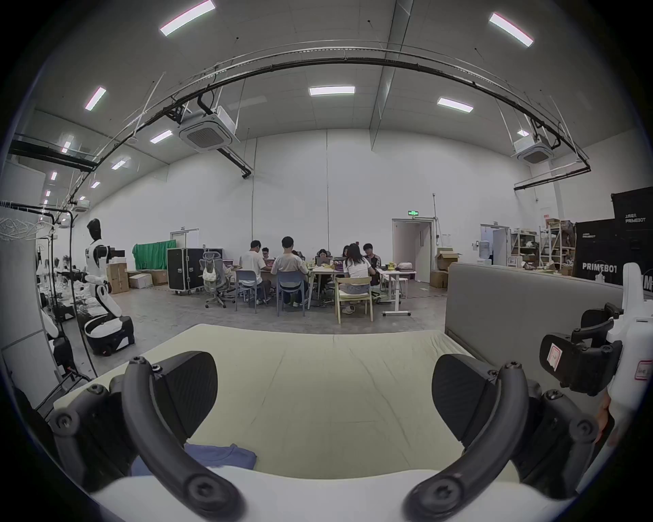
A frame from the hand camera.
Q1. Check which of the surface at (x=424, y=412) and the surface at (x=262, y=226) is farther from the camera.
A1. The surface at (x=262, y=226)

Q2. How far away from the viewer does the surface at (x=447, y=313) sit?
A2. 1.20 meters

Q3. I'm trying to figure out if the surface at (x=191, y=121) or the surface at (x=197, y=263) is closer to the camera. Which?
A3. The surface at (x=191, y=121)

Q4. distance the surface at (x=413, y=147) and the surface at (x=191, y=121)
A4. 6.66 meters

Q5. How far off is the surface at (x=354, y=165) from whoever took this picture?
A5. 5.89 meters

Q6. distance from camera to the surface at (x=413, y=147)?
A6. 5.69 meters

